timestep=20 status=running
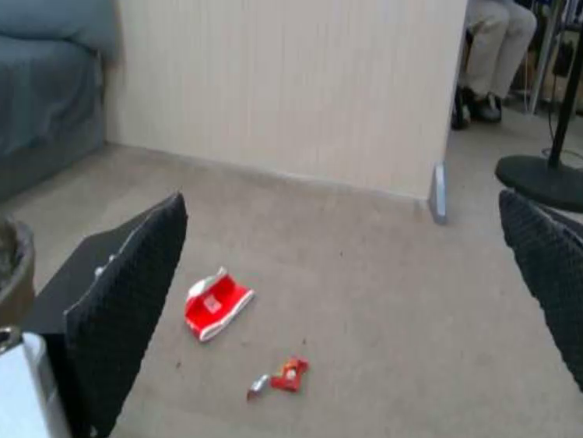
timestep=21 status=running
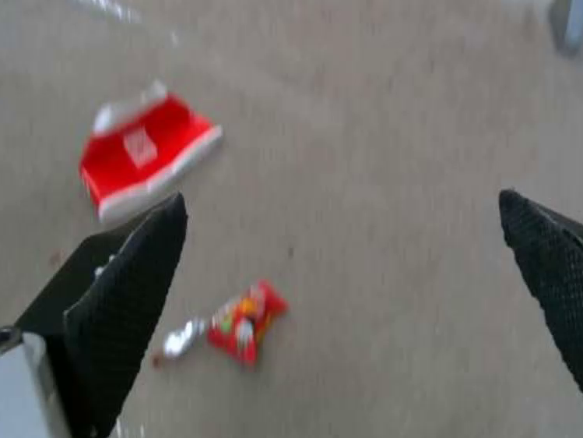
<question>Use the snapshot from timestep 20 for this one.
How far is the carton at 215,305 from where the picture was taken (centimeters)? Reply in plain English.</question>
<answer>The camera is 80 cm from the carton at 215,305.</answer>
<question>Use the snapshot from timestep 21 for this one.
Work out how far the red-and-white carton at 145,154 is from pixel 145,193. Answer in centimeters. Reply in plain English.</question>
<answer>I'd say 4 cm.</answer>
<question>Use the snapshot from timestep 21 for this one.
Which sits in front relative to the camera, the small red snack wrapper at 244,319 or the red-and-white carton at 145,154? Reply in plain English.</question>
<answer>the small red snack wrapper</answer>
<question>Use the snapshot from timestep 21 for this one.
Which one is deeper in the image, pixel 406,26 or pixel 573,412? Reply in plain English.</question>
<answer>It's pixel 406,26.</answer>
